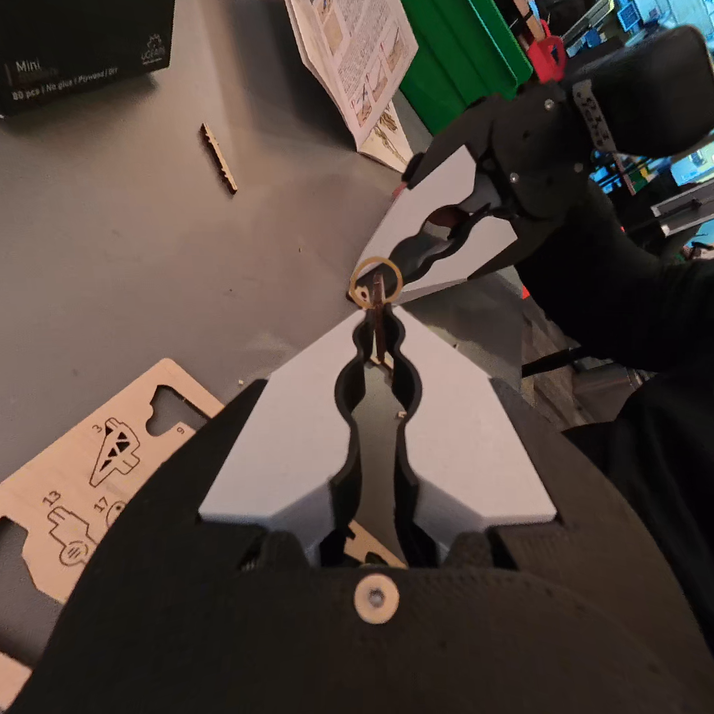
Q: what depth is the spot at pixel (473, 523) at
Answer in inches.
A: 2.5 inches.
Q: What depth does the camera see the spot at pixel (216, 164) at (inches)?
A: 7.8 inches.
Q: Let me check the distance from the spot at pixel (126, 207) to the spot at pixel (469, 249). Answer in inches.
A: 7.1 inches.
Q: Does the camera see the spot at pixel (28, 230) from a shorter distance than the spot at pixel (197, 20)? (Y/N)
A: Y.
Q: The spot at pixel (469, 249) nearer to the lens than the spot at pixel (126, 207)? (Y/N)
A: N.
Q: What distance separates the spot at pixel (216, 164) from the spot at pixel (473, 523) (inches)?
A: 8.4 inches.
